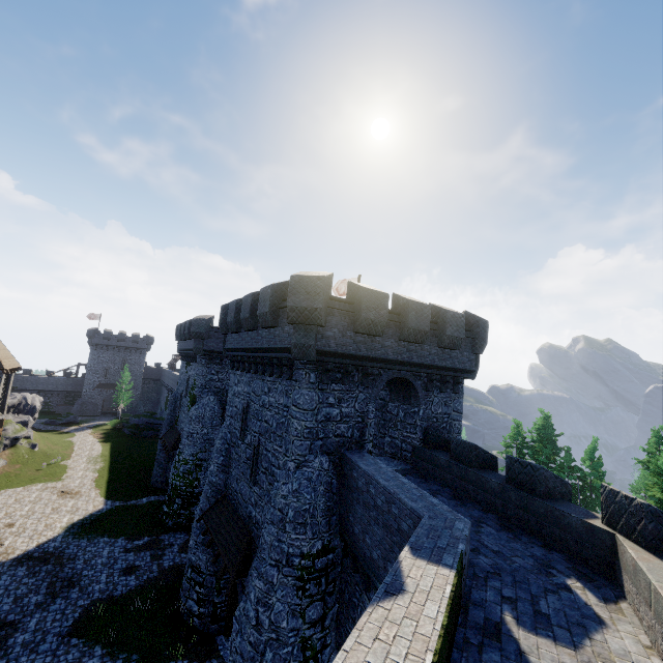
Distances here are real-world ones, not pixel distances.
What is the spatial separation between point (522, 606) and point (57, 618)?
22.0m

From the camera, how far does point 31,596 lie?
1773 cm

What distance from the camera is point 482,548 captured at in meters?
8.58

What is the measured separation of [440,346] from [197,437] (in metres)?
22.3

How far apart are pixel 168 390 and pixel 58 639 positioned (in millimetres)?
52851

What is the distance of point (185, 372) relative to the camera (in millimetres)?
33844

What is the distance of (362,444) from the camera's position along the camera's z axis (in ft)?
45.6

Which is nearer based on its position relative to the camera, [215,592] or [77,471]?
[215,592]

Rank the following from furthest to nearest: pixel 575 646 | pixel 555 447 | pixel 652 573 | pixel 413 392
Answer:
1. pixel 555 447
2. pixel 413 392
3. pixel 652 573
4. pixel 575 646

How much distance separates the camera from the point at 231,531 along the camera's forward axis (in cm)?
1507

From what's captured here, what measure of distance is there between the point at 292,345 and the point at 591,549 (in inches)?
400

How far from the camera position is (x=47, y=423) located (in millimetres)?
53719

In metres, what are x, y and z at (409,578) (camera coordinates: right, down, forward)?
(1.25, 3.93, 5.28)

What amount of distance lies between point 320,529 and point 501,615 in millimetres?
6993

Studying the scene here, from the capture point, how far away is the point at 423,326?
48.5 ft

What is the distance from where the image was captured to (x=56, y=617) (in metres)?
16.6

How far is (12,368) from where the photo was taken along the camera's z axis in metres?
39.2

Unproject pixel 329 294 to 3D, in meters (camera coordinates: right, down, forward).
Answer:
(-0.06, -1.44, 12.95)

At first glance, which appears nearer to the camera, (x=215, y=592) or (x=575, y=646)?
(x=575, y=646)

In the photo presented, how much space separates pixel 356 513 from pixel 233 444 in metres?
9.27

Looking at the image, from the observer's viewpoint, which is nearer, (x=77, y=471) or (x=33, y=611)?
(x=33, y=611)

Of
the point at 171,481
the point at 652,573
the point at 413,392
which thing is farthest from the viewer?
the point at 171,481

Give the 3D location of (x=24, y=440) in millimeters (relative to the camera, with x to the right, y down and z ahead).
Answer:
(-34514, 12281, 37250)
